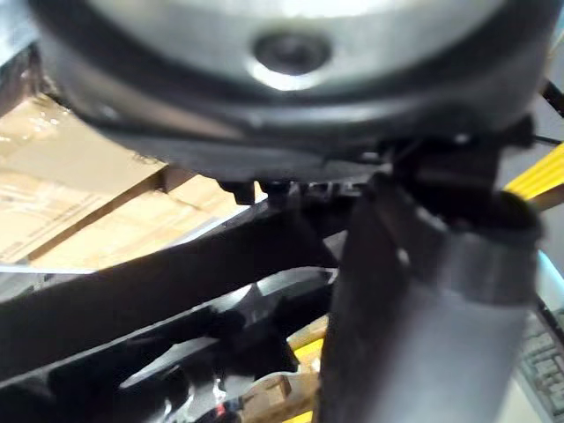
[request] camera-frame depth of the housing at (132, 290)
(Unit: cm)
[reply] Around 12.9 cm.
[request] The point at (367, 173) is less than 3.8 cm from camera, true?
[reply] No.
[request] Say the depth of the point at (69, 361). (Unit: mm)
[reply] Around 115 mm.
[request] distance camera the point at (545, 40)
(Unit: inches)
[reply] Around 1.5 in.
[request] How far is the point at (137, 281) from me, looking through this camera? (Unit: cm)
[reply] Around 13.1 cm.
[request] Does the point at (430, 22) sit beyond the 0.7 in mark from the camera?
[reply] Yes.
